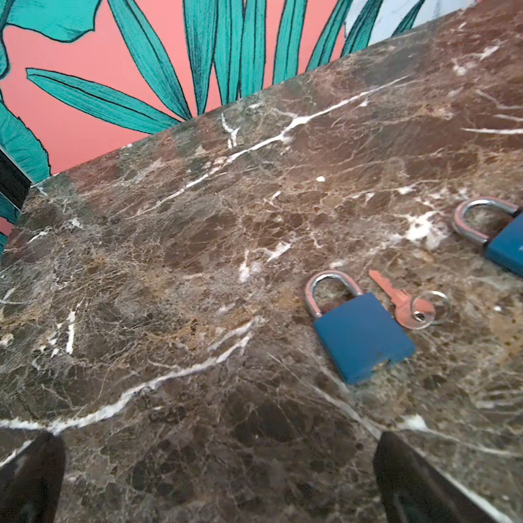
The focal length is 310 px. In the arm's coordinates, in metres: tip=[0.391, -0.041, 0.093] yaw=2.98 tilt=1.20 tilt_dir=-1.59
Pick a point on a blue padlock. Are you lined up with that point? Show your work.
Blue padlock: at (362, 335)
Where the gripper would land, going straight down: (271, 491)
Error right in the picture ≈ 0.058 m
Error up in the picture ≈ 0.059 m
Picture right, in the arm's axes = (cos(yaw), sin(yaw)) = (cos(2.98), sin(2.98)) = (-0.987, 0.161)
Picture up, in the arm's axes = (-sin(yaw), cos(yaw)) = (-0.161, -0.987)
Move = error right * picture right + error up * picture up = 0.058 * (-0.987, 0.161) + 0.059 * (-0.161, -0.987) = (-0.067, -0.049) m
Target = tip + move = (0.391, -0.041) + (-0.067, -0.049) = (0.324, -0.090) m
Length of the move = sqrt((-0.067)^2 + (-0.049)^2) = 0.083 m
Lined up (within 0.02 m)? 0.083 >= 0.02, so no
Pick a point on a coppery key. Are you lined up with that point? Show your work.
Coppery key: at (399, 296)
Where the gripper would land, going straight down: (271, 491)
Error right in the picture ≈ 0.085 m
Error up in the picture ≈ 0.082 m
Picture right, in the arm's axes = (cos(yaw), sin(yaw)) = (cos(2.98), sin(2.98)) = (-0.987, 0.161)
Picture up, in the arm's axes = (-sin(yaw), cos(yaw)) = (-0.161, -0.987)
Move = error right * picture right + error up * picture up = 0.085 * (-0.987, 0.161) + 0.082 * (-0.161, -0.987) = (-0.097, -0.067) m
Target = tip + move = (0.391, -0.041) + (-0.097, -0.067) = (0.294, -0.108) m
Length of the move = sqrt((-0.097)^2 + (-0.067)^2) = 0.118 m
Lined up (within 0.02 m)? 0.118 >= 0.02, so no
